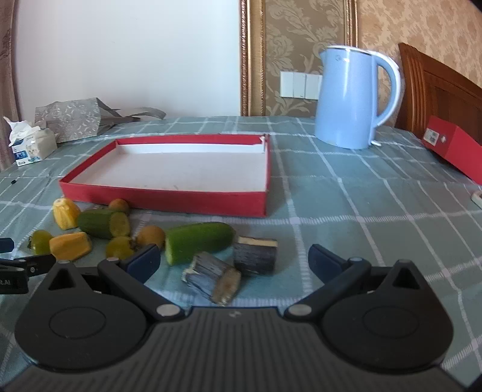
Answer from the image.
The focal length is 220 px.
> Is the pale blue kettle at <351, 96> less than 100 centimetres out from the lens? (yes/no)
yes
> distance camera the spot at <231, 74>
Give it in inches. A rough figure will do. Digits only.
29
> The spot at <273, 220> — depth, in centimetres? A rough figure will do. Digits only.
26
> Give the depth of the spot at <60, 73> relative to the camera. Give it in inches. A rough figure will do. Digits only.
28
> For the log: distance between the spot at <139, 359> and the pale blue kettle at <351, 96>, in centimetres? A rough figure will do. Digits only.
52
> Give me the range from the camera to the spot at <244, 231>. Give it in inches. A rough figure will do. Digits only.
9
